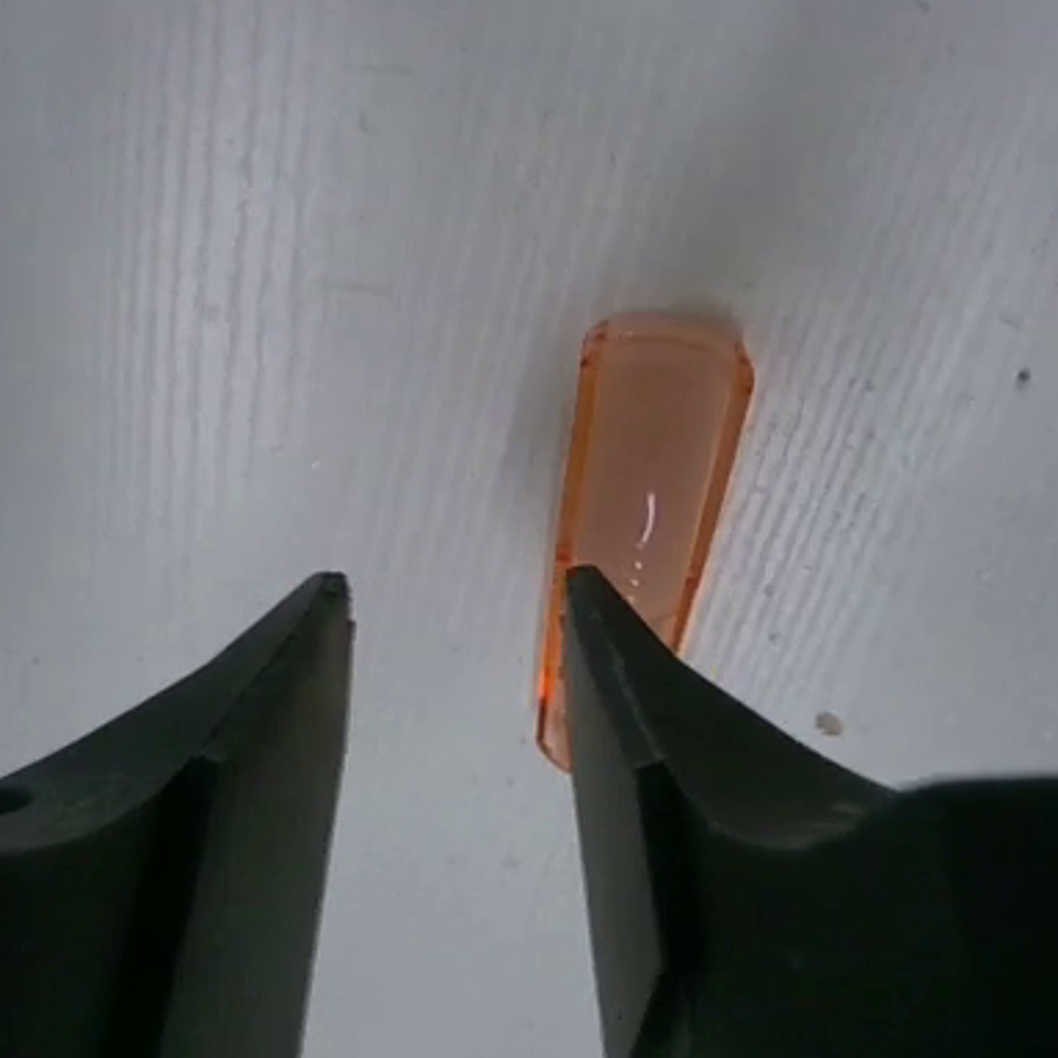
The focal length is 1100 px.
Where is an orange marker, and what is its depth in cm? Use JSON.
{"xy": [650, 473], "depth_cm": 17.5}
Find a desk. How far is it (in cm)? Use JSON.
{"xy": [103, 197], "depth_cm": 18.1}
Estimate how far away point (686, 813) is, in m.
0.069
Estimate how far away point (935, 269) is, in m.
0.168
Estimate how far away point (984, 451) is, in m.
0.177
